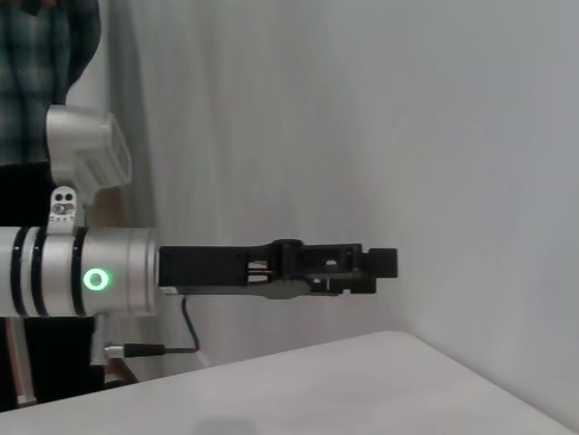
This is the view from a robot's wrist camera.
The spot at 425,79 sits 783 millimetres from the camera.
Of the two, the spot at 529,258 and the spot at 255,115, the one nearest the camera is the spot at 529,258.
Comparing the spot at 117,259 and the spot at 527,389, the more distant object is the spot at 527,389.
